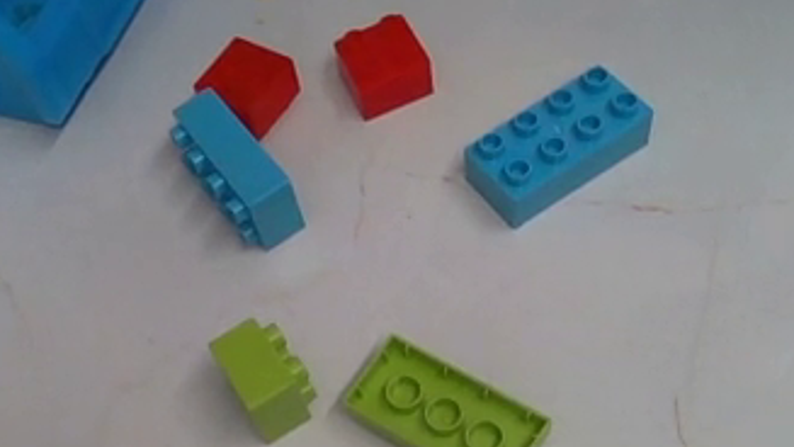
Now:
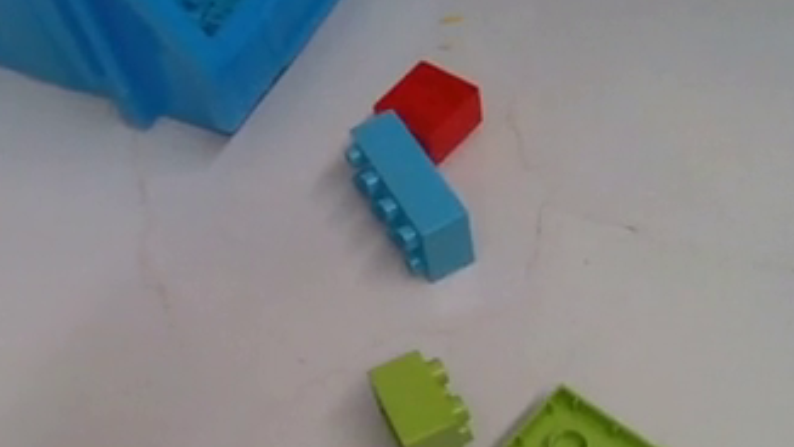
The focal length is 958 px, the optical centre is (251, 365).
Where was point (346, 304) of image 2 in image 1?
[187, 282]
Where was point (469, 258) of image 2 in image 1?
[299, 224]
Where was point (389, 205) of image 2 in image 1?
[216, 181]
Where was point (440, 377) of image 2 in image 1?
[278, 342]
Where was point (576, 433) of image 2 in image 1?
[410, 379]
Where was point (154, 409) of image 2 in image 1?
[10, 405]
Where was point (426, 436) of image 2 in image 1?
[268, 399]
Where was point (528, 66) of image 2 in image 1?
[339, 34]
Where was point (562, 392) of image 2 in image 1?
[394, 341]
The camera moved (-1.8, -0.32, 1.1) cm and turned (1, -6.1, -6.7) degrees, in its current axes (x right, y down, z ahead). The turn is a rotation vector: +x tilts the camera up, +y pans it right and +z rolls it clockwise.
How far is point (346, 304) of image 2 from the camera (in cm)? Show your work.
Match in image 1: (187, 282)
Lens distortion: small
Corrected for the turn = (187, 282) rotated by (-1, 6.1, 6.7) degrees = (298, 298)
Shift in x = 298 - 346 = -48 px
Pixels from centre = 298 - 251 = 47 px
Depth = (focal length * move right - pixels from centre * move ahead) / shift = (958 * (-1.8) - 47 * 1.1) / (-48) = (-1724.4 - 51.7) / (-48) = -1776.1 / (-48) = 37.0 cm
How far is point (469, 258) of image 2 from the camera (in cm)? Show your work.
Match in image 1: (299, 224)
Lens distortion: small
Corrected for the turn = (299, 224) rotated by (-1, 6.1, 6.7) degrees = (417, 252)
Shift in x = 417 - 469 = -52 px
Pixels from centre = 417 - 251 = 166 px
Depth = (focal length * move right - pixels from centre * move ahead) / shift = (958 * (-1.8) - 166 * 1.1) / (-52) = (-1724.4 - 182.6) / (-52) = -1907 / (-52) = 36.7 cm
